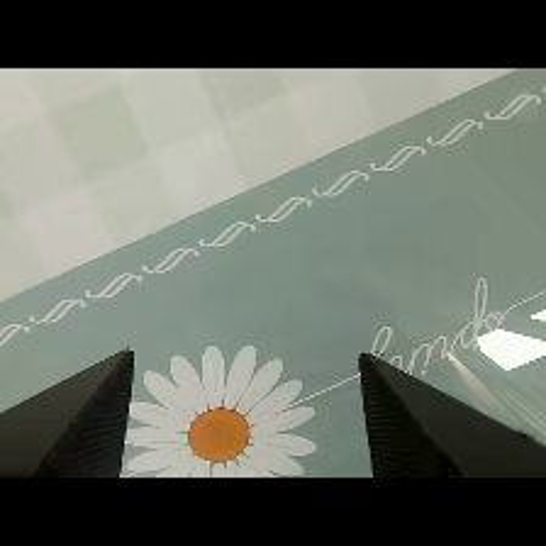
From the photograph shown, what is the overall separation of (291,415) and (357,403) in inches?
1.64

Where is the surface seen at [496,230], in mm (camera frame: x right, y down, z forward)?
(142, -30, 343)

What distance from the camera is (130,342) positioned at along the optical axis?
0.334m

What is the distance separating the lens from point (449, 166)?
1.079 ft

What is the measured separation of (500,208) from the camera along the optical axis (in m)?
0.339

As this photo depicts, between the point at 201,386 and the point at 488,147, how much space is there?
0.214 m

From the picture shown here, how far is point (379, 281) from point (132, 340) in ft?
0.480

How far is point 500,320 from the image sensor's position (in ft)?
1.178

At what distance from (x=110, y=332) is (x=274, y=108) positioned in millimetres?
153

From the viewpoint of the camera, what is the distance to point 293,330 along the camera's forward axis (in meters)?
0.345

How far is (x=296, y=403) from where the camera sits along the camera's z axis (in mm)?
358

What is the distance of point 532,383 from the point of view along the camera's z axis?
14.79 inches

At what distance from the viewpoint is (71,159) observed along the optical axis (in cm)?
30.2

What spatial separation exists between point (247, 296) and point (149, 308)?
5.5cm

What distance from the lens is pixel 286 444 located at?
36.6 cm

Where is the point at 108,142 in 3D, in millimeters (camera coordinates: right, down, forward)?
(-75, -72, 302)

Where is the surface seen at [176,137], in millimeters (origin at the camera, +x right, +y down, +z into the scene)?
(-40, -76, 306)
